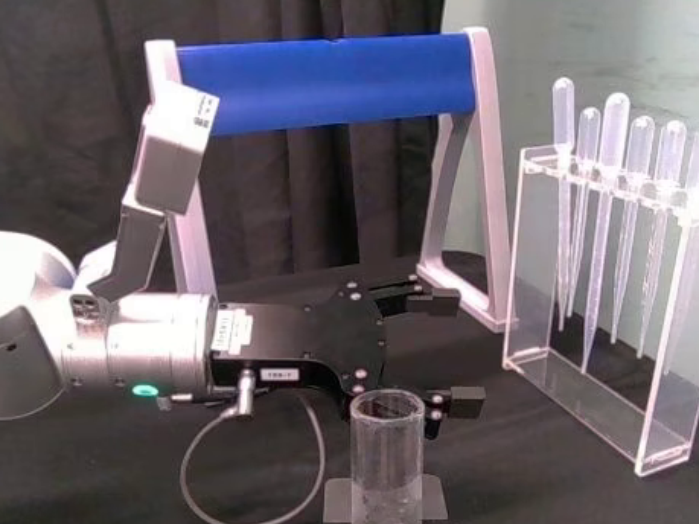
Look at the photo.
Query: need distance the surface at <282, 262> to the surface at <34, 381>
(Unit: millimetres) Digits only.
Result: 856
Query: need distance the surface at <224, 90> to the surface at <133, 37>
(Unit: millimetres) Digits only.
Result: 689
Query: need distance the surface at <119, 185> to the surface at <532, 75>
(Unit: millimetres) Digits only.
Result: 789
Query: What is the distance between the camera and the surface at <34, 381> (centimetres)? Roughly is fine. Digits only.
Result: 31
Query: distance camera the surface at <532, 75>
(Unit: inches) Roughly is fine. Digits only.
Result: 43
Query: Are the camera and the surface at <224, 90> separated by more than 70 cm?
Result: No.
